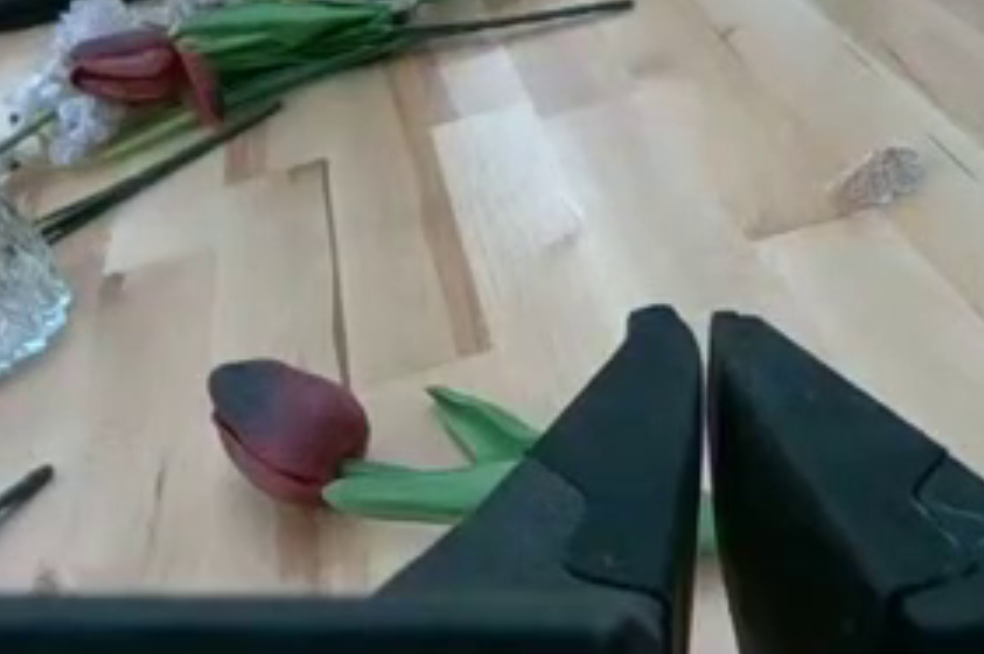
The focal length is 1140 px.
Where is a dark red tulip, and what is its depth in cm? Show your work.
Pixel: (288, 414)
Edge pixels: (260, 487), (303, 373)
Apparent size = √((303 − 260)² + (487 − 373)²) = 122 px
Physical size ≈ 3.1 cm
Depth = focal length × physical size / apparent size = 1140 × 3.1 / 122 = 29.0 cm
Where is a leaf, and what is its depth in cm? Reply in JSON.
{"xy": [484, 428], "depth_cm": 31.2}
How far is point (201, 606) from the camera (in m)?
0.036
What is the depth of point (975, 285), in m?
0.328
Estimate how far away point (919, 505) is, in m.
0.068
